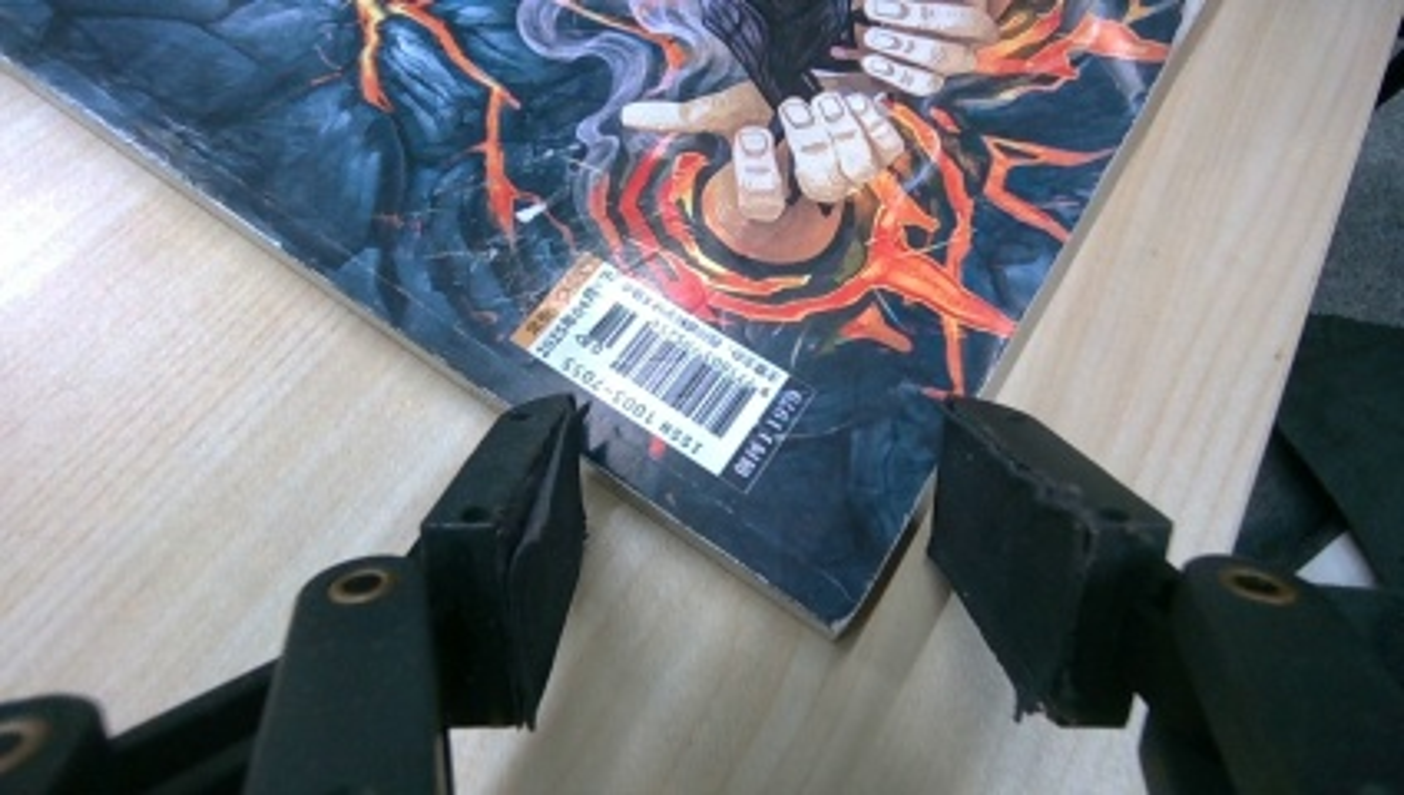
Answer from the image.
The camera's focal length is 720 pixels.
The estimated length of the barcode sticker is four centimetres.
